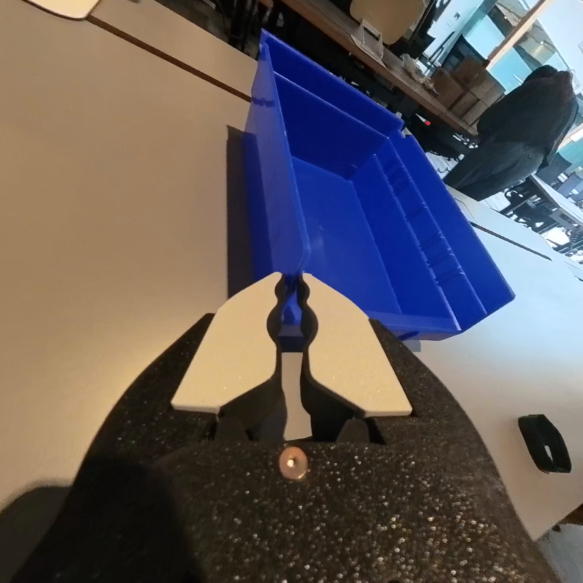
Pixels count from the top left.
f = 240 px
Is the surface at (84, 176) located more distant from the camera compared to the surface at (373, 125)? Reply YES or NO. NO
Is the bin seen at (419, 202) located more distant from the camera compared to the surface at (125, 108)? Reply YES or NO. YES
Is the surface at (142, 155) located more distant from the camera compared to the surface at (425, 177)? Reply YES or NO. NO
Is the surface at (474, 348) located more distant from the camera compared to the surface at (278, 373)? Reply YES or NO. YES
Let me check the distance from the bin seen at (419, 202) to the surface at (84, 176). 33.7 cm
